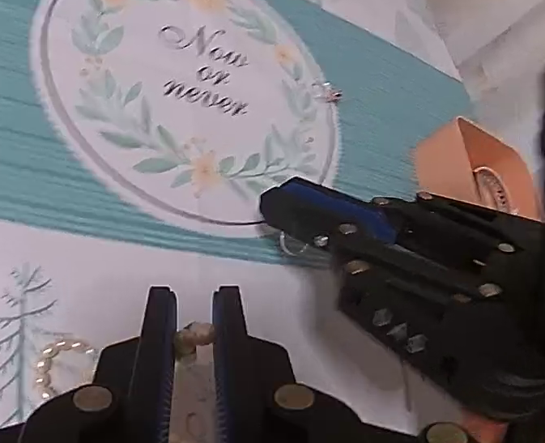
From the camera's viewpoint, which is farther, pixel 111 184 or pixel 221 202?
pixel 221 202

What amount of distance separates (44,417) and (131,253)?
147mm

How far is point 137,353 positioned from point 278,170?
0.21 metres

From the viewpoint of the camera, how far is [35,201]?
0.20 m

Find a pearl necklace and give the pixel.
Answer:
[54, 354]

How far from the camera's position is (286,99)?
319 millimetres

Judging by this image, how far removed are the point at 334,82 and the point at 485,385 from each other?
0.27 m

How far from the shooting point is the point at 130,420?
0.08 metres

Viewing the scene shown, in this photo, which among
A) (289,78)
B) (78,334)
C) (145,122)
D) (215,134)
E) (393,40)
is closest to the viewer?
(78,334)

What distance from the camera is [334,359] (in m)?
0.26

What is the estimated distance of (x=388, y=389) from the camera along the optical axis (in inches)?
10.94

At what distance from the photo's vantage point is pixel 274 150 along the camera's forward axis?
0.29 meters

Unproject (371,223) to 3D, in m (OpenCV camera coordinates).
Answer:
(0.043, 0.002, 0.215)

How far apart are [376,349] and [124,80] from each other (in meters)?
0.21

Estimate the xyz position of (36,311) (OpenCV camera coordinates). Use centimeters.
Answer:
(-9.2, 3.8, 17.9)

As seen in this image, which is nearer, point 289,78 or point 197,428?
point 197,428

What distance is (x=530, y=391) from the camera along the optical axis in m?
0.14

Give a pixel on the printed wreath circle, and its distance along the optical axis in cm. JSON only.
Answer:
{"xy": [189, 86], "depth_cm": 27.3}

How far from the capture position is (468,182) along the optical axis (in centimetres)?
33.4
